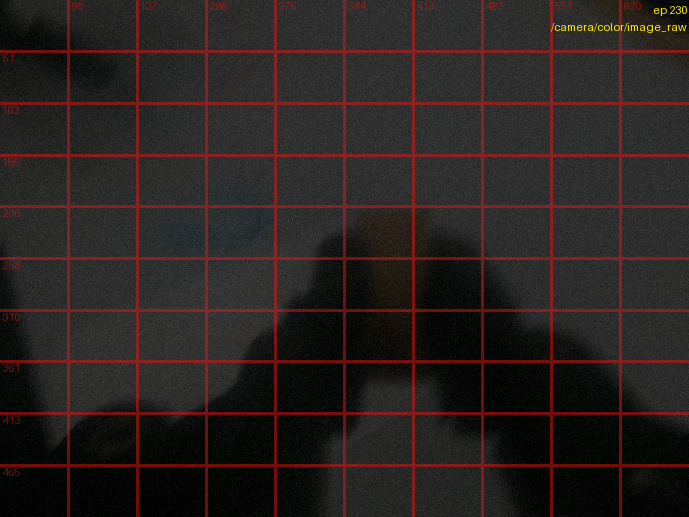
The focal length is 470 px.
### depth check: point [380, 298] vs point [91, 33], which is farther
The farther one is point [91, 33].

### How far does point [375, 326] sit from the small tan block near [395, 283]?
They're about 1.1 cm apart.

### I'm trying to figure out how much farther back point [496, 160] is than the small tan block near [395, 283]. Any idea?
Around 19.9 cm, I think.

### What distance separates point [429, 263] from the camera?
Close to 10.1 cm.

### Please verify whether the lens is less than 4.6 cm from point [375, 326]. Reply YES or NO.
NO

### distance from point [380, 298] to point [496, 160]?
Estimated: 23.1 cm.

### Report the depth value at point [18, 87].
About 31.3 cm.

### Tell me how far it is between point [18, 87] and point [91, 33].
Straight line: 7.2 cm.

